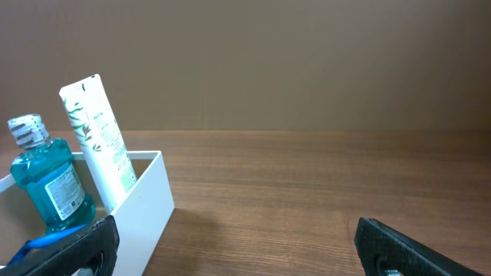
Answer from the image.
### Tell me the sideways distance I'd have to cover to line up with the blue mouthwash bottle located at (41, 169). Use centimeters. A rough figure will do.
left: 24 cm

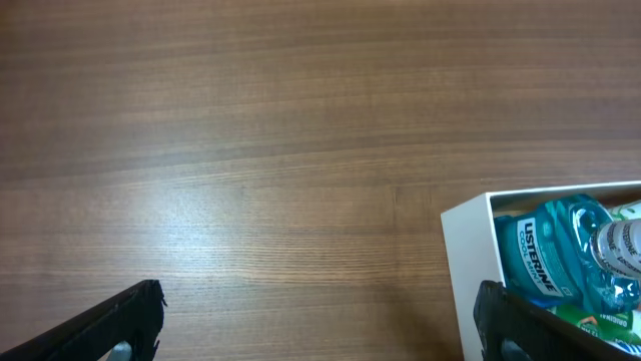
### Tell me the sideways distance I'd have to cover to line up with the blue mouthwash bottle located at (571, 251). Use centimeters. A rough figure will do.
right: 16 cm

